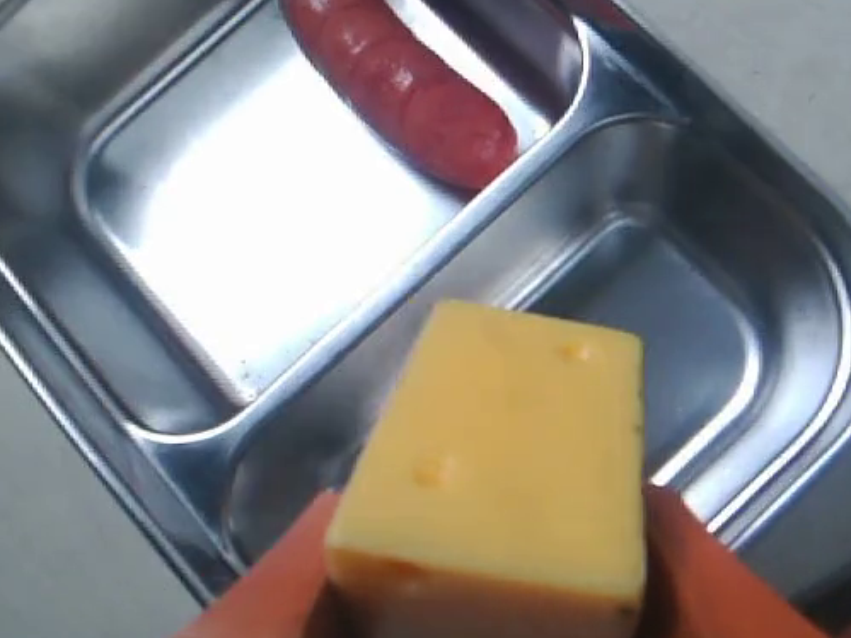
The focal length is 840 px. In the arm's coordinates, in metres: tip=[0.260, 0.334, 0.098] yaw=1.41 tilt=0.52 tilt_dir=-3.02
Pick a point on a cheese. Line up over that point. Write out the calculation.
Cheese: pixel (505, 444)
Where the gripper would land: (498, 546)
Error right in the picture ≈ 0.005 m
Error up in the picture ≈ 0.014 m
Picture right, in the arm's axes = (cos(yaw), sin(yaw)) = (cos(1.41), sin(1.41)) = (0.160, 0.987)
Picture up, in the arm's axes = (-sin(yaw), cos(yaw)) = (-0.987, 0.160)
Move = error right × picture right + error up × picture up = 0.005 × (0.160, 0.987) + 0.014 × (-0.987, 0.160) = (-0.013, 0.007) m
New position = tip + move = (0.260, 0.334) + (-0.013, 0.007) = (0.247, 0.341) m
Distance to move = √((-0.013)² + 0.007²) = 0.015 m
Already lined up (within 0.02 m)? 0.015 < 0.02, so yes
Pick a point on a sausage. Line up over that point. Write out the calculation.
Sausage: pixel (394, 69)
Where the gripper would land: (498, 546)
Error right in the picture ≈ -0.040 m
Error up in the picture ≈ 0.112 m
Picture right, in the arm's axes = (cos(yaw), sin(yaw)) = (cos(1.41), sin(1.41)) = (0.160, 0.987)
Picture up, in the arm's axes = (-sin(yaw), cos(yaw)) = (-0.987, 0.160)
Move = error right × picture right + error up × picture up = -0.040 × (0.160, 0.987) + 0.112 × (-0.987, 0.160) = (-0.117, -0.022) m
New position = tip + move = (0.260, 0.334) + (-0.117, -0.022) = (0.143, 0.312) m
Distance to move = √((-0.117)² + (-0.022)²) = 0.119 m
Already lined up (within 0.02 m)? 0.119 ≥ 0.02, so no
